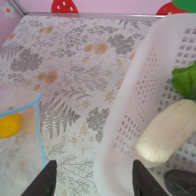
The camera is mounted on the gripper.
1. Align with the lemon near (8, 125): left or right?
Left
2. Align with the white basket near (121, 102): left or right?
Right
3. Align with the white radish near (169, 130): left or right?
Right
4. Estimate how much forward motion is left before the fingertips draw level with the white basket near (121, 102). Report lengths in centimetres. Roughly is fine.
9 centimetres
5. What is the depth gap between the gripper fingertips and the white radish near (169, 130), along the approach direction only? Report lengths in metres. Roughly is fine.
0.09 metres
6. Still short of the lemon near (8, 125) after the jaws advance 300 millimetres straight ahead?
No
